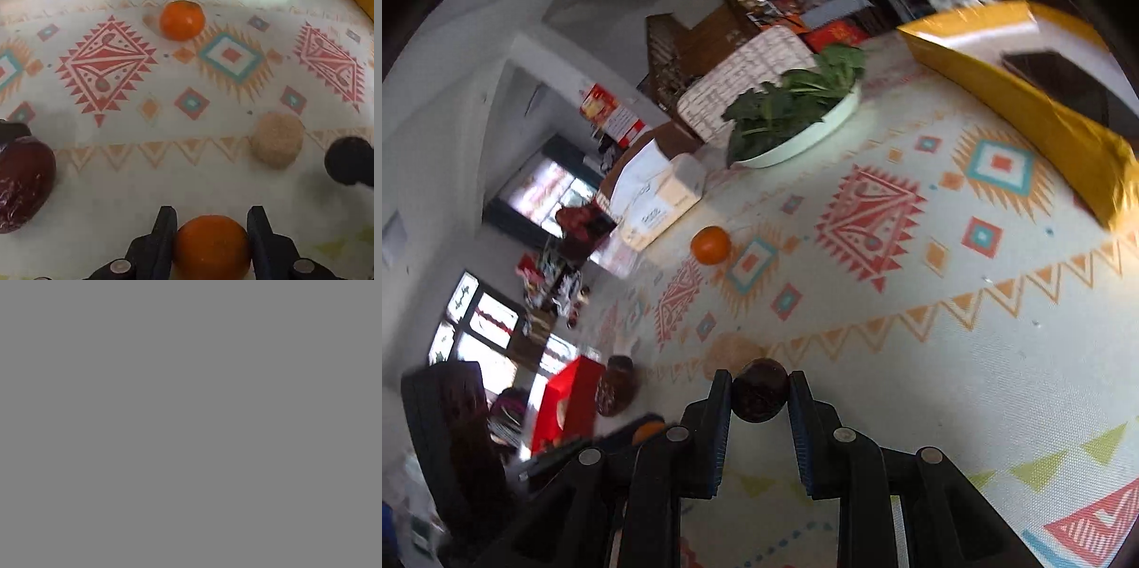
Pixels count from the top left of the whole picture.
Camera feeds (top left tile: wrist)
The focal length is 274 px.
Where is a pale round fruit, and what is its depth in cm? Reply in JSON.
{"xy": [277, 140], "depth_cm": 14.5}
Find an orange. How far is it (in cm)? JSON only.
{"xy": [212, 254], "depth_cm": 9.8}
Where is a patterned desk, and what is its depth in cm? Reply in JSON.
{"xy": [107, 164], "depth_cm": 14.1}
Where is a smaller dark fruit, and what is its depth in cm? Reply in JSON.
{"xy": [2, 139], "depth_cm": 11.4}
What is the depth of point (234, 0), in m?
0.246
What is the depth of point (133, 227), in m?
0.127
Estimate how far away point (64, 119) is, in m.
0.150
